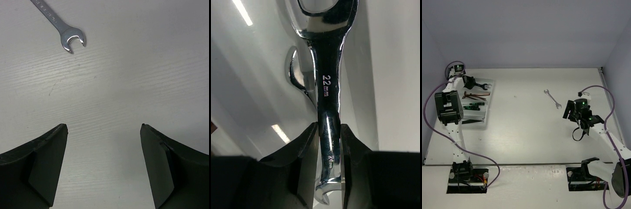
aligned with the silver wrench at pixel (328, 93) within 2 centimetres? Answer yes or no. No
